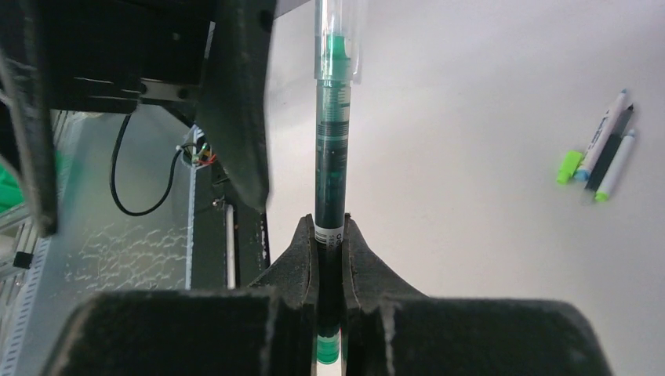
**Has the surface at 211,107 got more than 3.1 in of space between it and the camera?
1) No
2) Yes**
2) Yes

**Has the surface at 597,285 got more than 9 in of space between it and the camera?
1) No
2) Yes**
2) Yes

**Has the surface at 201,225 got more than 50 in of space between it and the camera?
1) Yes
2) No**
2) No

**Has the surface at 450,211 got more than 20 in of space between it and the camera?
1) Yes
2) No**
2) No

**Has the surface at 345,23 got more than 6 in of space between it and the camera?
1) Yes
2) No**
2) No

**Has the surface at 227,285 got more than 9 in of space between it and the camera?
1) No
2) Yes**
2) Yes

